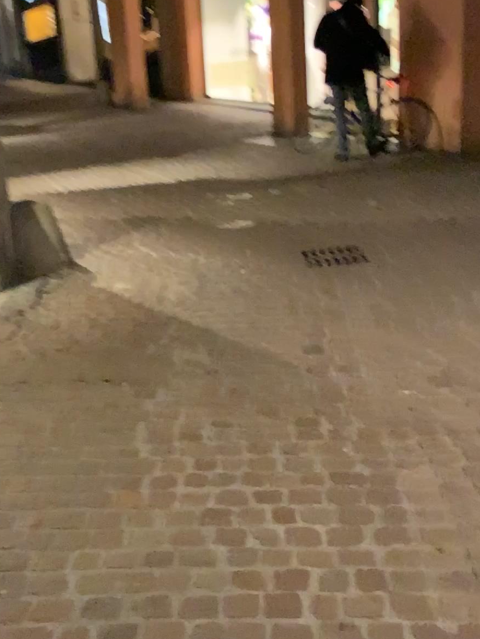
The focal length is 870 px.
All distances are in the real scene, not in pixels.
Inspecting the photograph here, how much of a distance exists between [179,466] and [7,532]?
0.59 m

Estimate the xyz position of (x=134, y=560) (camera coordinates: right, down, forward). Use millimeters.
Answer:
(-280, 639, 2266)

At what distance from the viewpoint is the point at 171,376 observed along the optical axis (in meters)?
3.53

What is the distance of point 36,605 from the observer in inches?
82.4

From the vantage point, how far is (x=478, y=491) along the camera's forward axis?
254cm

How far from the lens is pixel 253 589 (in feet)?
7.00

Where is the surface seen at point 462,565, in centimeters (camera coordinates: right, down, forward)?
(57, 63, 220)

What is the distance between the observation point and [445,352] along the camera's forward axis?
3.61m

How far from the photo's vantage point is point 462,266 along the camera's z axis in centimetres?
482

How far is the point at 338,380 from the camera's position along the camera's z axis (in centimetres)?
339

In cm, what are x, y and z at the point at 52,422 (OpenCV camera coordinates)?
(-68, 37, 315)

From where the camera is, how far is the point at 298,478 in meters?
2.66

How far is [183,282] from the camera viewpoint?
4.82m

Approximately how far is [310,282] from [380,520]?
7.89 ft
